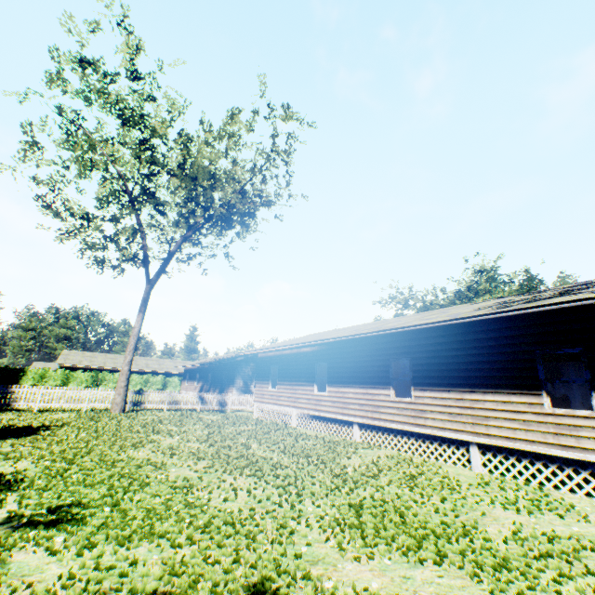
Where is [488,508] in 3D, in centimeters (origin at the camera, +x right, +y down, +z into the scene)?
(394, 434, 613)

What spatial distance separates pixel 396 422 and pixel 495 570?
7.77 meters

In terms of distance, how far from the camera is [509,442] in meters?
8.30

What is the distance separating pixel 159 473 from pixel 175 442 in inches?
164

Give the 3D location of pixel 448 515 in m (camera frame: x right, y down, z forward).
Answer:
(2.82, 4.06, 5.55)

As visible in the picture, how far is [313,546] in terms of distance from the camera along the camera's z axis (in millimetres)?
4289

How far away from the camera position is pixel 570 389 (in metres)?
14.9

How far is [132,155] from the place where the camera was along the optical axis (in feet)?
63.8

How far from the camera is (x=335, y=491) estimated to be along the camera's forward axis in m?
6.51

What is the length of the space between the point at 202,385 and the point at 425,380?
3211cm

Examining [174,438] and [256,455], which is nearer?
[256,455]

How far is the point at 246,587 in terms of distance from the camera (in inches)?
129

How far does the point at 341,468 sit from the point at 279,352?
11.7 meters

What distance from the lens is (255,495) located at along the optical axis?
6031 millimetres

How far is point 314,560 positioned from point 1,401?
22164mm

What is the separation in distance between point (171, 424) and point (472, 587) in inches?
568

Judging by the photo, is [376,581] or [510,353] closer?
[376,581]

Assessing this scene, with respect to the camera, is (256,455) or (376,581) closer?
(376,581)

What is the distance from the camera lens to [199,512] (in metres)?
5.05

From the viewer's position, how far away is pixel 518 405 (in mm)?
8312

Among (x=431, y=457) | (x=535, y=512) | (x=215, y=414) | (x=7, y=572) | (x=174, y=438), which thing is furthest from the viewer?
(x=215, y=414)

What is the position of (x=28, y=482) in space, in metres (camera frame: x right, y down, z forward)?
(-5.49, 3.77, 6.07)

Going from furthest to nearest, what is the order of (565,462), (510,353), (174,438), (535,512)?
(174,438) → (510,353) → (565,462) → (535,512)
